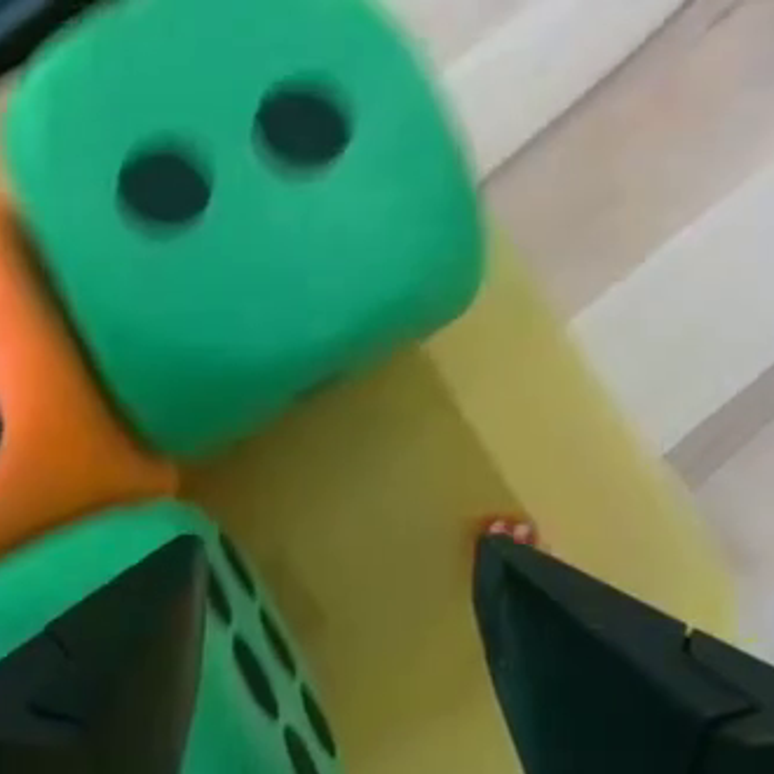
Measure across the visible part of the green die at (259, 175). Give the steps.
Physical span ≈ 7.6 cm
Opposite edges: (54, 285), (431, 84)
Apparent span = √((431 − 54)² + (285 − 84)²) = 427 px
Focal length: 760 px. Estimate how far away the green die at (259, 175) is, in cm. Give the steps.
Distance = focal length × physical span / apparent span = 760 × 7.6 / 427 = 13.5 cm
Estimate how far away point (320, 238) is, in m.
0.134
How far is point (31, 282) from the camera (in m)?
0.140
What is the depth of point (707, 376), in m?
0.206
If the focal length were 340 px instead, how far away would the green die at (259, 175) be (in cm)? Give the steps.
Distance = focal length × physical span / apparent span = 340 × 7.6 / 427 = 6.1 cm
